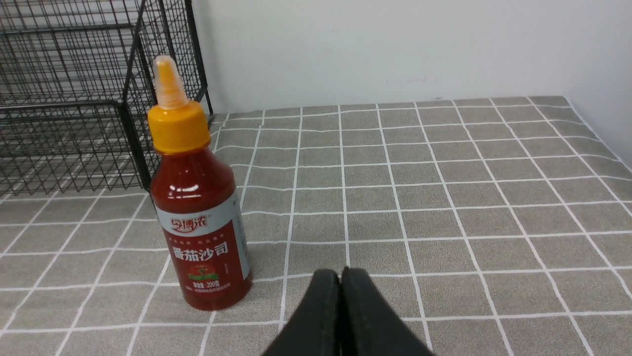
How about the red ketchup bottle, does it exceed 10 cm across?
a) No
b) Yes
a
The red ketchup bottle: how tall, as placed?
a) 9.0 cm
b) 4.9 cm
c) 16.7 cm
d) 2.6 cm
c
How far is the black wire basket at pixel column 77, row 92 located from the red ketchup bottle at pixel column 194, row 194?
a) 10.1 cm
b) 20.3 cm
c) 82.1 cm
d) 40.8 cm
d
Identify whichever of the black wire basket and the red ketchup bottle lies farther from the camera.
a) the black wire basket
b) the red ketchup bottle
a
